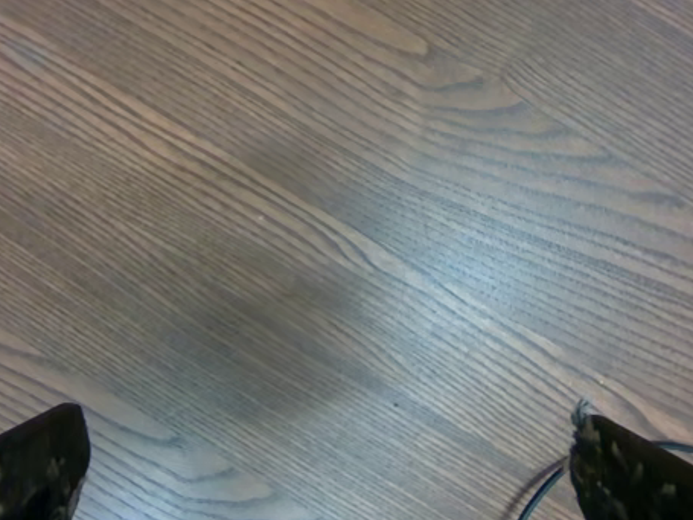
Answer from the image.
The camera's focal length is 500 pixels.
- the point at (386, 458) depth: 11.9 inches.
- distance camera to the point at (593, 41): 12.2 inches.
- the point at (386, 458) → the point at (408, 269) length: 4.6 inches.
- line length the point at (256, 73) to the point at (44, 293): 7.3 inches.
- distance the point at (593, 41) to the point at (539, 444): 9.9 inches.
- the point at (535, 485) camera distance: 12.0 inches.
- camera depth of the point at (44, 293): 11.7 inches.
